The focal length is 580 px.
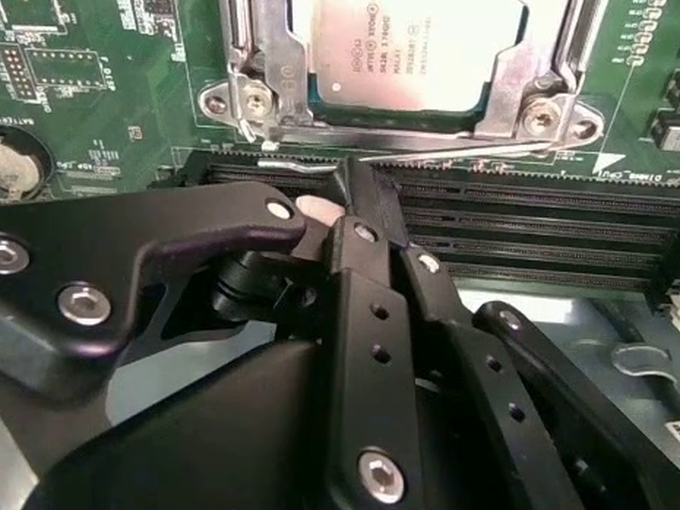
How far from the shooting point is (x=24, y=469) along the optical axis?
0.060m

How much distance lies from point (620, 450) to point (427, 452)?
3.5 centimetres

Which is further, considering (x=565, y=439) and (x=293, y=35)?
(x=293, y=35)

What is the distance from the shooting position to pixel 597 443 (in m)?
0.098

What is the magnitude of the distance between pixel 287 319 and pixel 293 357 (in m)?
0.027

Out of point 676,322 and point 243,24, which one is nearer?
point 243,24

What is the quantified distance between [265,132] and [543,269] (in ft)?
0.313

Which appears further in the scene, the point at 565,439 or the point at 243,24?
the point at 243,24

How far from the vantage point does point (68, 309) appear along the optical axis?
6.8 cm

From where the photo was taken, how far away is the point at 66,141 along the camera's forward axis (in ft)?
0.549

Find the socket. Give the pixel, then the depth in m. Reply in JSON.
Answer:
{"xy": [255, 16], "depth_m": 0.129}

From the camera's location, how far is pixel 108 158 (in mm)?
170

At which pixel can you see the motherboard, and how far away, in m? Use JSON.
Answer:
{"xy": [44, 8], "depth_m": 0.138}

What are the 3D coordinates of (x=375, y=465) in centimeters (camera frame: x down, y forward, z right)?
(2.3, 6.6, 0.4)

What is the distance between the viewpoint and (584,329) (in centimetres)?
18.9

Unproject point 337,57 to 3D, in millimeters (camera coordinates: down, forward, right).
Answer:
(-46, 132, -1)

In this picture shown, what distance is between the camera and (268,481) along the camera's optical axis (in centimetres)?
6.5

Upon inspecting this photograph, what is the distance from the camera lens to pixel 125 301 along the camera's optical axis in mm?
73
